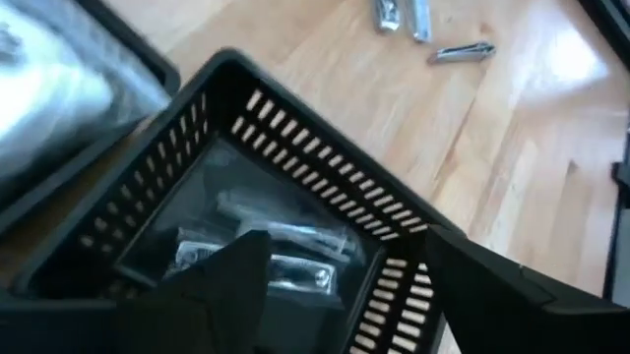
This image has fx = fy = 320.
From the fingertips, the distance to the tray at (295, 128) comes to 2.4 inches.
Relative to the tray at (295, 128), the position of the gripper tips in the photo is lower.
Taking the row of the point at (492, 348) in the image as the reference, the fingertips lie above it.
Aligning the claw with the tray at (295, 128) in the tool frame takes 0.8 inches left and 1.1 inches up.
